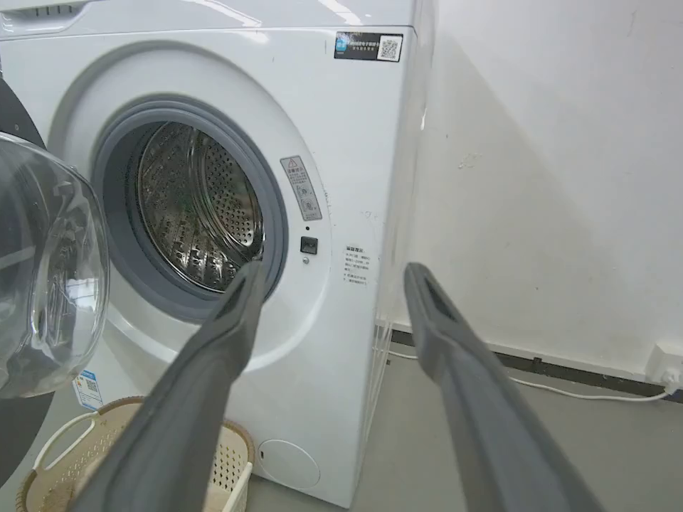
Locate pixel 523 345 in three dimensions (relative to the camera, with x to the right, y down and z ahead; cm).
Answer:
(49.6, 24.5, 97.8)

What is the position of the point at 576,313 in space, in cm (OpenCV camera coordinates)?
(60.1, 14.9, 91.4)

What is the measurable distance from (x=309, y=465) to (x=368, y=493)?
15.9cm

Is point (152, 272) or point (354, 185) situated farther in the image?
point (152, 272)

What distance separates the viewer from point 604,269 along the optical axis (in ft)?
2.83

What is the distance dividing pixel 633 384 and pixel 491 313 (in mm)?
409

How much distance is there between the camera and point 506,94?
78.1 cm

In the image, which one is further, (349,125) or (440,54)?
(440,54)

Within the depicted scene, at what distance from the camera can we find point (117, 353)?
24.14 inches

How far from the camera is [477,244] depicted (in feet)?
3.00

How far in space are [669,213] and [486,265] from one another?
403mm

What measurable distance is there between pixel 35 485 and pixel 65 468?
0.05m

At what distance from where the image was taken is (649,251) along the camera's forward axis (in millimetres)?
824

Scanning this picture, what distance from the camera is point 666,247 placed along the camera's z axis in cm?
81.2

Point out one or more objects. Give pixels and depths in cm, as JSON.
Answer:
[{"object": "machine", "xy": [368, 178], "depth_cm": 37.8}]

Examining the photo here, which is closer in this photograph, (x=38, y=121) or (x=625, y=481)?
(x=38, y=121)

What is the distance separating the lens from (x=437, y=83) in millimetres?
803

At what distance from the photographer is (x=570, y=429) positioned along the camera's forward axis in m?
0.83
